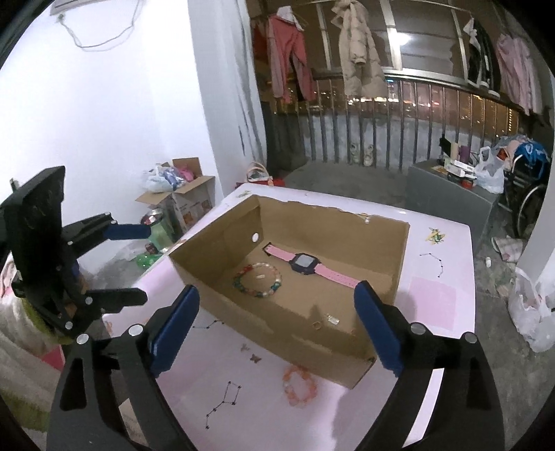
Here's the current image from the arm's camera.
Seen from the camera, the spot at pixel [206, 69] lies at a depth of three feet.
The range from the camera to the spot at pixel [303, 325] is one foot.
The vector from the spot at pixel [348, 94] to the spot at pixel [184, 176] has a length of four feet.
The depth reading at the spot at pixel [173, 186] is four feet.
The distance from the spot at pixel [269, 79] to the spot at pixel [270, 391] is seven feet.
